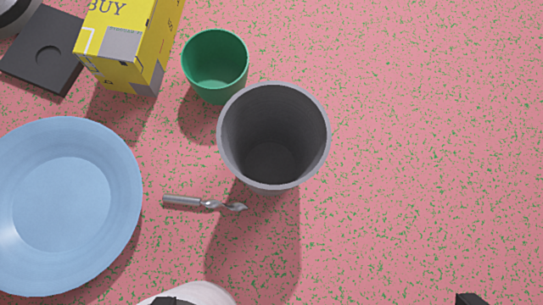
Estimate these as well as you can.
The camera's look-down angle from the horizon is 74 deg.
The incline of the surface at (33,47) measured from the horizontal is 1 deg.
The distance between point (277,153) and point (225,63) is 0.101m.
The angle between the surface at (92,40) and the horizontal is 0 deg.
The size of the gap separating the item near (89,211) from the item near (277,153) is 0.078m.
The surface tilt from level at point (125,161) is 29 deg.
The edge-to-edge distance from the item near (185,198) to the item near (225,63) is 0.086m.
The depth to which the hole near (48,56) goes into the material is 0.003m.
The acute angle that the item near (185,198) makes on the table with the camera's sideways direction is 7 deg.
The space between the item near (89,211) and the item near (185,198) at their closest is 0.018m.
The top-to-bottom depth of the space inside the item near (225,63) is 0.039m.
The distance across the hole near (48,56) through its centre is 0.024m.
